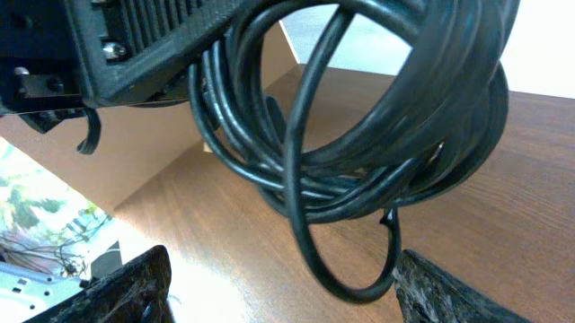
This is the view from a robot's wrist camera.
Operator: what depth is the spot at (x=31, y=232) at
I need it in m.
Robot: 2.14 meters
Operator: Is the spot at (x=342, y=114) farther from the camera than the spot at (x=252, y=205), or is it the other way around?
Robot: the spot at (x=342, y=114)
Operator: How far does the spot at (x=132, y=174) lie from the point of view of this shot in m?
Robot: 0.90 meters
Operator: If I'm looking through this camera, how far away is the spot at (x=401, y=168) in m?
Robot: 0.08 meters
Operator: Order the spot at (x=16, y=156) and the spot at (x=130, y=100) by distance to the camera: which is closest?
Robot: the spot at (x=130, y=100)
Operator: How far are the spot at (x=132, y=174) and the spot at (x=31, y=232) from each other in m?
Robot: 1.94 meters
